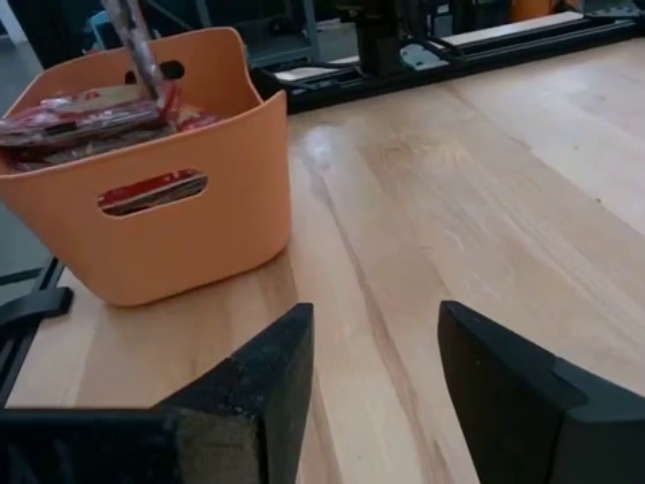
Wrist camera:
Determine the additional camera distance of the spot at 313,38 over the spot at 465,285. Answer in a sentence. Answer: My estimate is 2.492 m.
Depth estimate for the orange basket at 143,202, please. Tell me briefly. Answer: About 0.259 m.
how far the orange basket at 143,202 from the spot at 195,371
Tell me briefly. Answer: About 0.104 m.
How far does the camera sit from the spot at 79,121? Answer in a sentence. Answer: Its depth is about 0.278 m.
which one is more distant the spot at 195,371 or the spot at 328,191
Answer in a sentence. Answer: The spot at 328,191 lies farther out.
